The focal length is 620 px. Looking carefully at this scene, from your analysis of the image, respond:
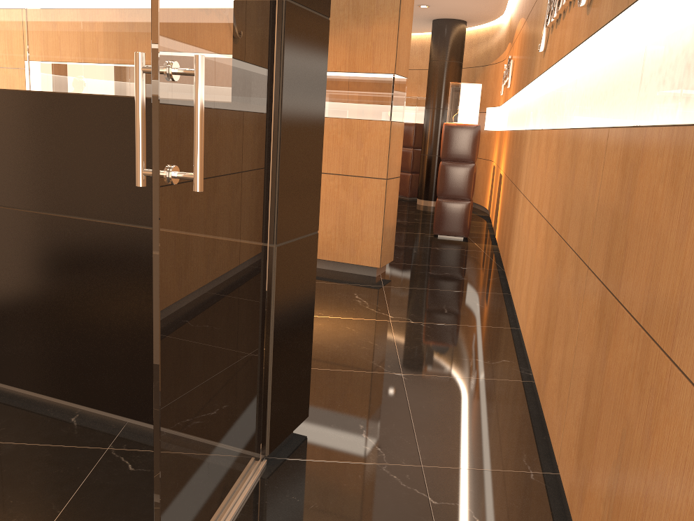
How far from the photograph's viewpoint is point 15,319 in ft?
9.61

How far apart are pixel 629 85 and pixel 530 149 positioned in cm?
287

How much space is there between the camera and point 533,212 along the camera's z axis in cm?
421

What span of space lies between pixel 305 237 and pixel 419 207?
8882mm

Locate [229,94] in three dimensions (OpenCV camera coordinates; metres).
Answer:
(-0.35, -0.49, 1.82)

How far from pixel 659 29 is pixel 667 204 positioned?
0.57 m

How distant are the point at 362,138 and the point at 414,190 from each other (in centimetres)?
691

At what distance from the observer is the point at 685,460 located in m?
1.24

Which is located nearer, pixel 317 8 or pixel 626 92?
pixel 626 92

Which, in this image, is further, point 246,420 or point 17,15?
point 17,15

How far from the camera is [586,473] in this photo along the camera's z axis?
2025 mm

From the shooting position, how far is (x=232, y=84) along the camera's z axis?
1.84 metres

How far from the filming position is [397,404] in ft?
10.5

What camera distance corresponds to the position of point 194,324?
5.70ft

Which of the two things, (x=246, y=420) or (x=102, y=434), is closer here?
(x=246, y=420)

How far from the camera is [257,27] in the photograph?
6.57ft

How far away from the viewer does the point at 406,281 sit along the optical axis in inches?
228

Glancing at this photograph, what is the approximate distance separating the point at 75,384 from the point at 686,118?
264 cm

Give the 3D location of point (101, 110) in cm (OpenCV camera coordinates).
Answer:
(-100, -61, 253)

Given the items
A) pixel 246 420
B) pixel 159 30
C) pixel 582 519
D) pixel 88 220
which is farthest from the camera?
pixel 88 220

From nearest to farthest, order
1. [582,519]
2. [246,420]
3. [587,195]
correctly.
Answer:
1. [582,519]
2. [246,420]
3. [587,195]

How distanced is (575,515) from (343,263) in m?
4.06

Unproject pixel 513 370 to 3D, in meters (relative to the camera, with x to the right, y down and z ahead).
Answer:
(1.02, 0.67, 3.79)
